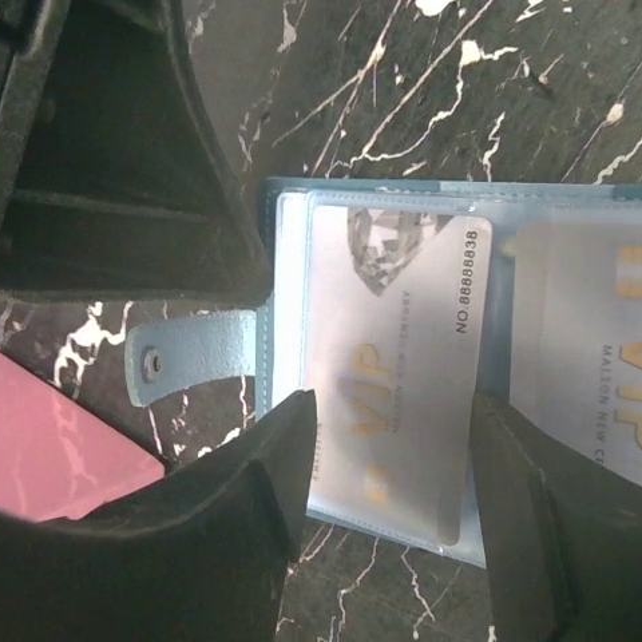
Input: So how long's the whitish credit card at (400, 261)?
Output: approximately 8.8 centimetres
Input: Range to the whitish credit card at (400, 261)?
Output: approximately 15.1 centimetres
